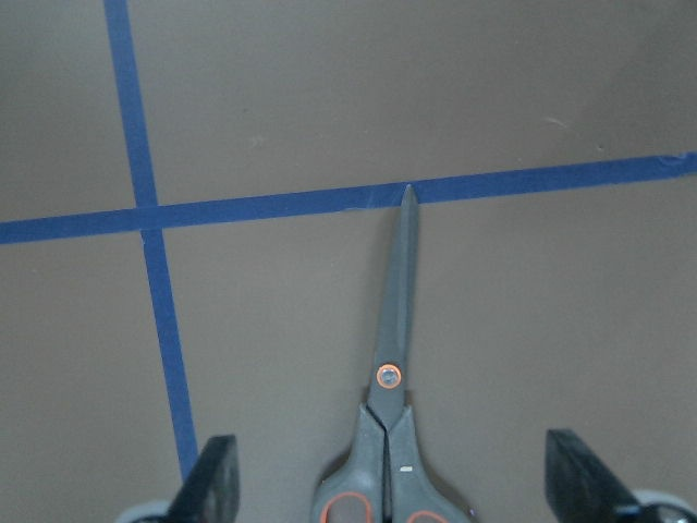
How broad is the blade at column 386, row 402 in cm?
1.2
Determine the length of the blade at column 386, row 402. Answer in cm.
10.3
